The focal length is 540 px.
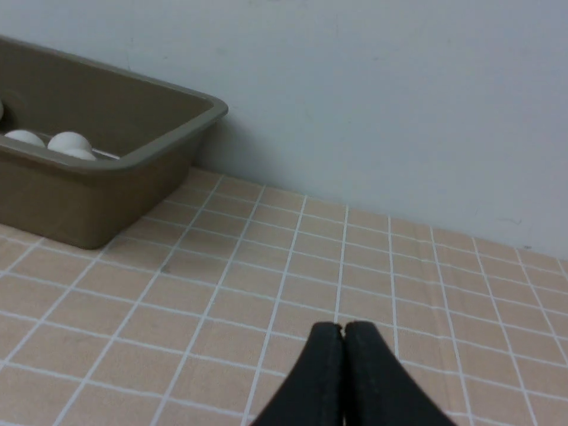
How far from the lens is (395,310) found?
0.437 meters

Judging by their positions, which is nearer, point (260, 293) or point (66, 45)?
point (260, 293)

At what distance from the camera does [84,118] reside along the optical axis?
1.937ft

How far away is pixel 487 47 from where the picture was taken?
0.504 meters

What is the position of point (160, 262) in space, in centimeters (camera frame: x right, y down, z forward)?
(-9.9, 4.0, 43.9)

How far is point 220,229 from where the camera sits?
0.503 meters

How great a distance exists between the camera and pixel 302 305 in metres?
0.422

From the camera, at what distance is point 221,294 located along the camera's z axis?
0.415m

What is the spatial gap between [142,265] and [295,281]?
0.123 m

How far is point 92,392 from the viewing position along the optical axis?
31.6 centimetres

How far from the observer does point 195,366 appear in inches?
13.61

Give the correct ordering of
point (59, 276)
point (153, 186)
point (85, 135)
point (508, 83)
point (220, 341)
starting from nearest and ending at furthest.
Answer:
point (220, 341) < point (59, 276) < point (153, 186) < point (508, 83) < point (85, 135)

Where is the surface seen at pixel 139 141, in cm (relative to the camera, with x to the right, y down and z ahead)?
(-15.1, -7.6, 58.2)

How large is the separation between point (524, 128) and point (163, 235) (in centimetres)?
36.6

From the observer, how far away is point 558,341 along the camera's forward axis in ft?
1.439

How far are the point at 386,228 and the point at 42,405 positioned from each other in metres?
0.369

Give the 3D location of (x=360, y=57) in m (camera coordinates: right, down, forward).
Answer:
(0.076, -0.154, 0.531)

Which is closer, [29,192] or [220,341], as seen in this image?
[220,341]

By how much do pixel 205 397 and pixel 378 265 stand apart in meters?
0.228

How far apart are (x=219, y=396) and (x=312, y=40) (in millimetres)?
355

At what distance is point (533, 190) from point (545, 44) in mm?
149

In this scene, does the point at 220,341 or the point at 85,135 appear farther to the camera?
the point at 85,135

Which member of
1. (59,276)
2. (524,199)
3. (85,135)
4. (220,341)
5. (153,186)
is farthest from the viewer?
(85,135)
